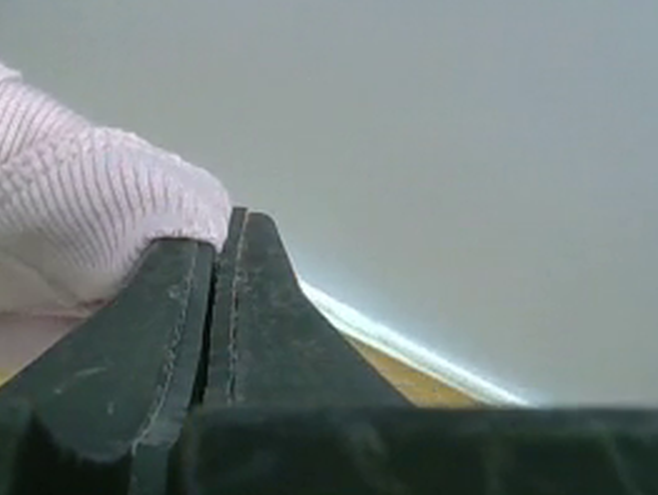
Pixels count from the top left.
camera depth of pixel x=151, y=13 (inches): 21.2
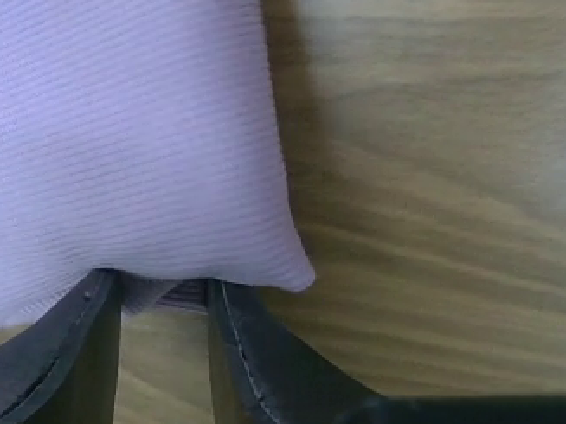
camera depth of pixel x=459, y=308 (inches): 5.5
